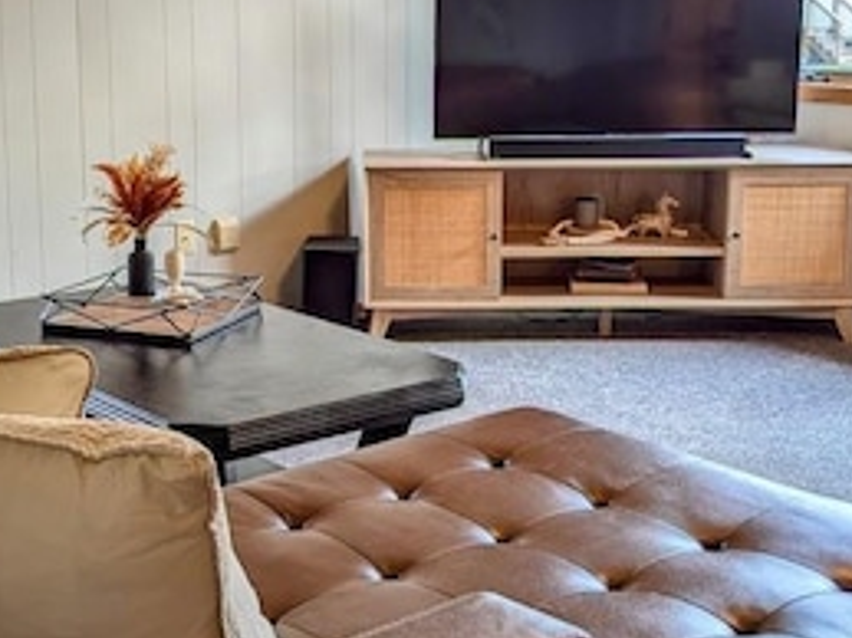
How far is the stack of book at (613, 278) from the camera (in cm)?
510.7
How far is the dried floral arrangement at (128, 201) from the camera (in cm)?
314.6
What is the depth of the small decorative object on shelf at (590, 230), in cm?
512.5
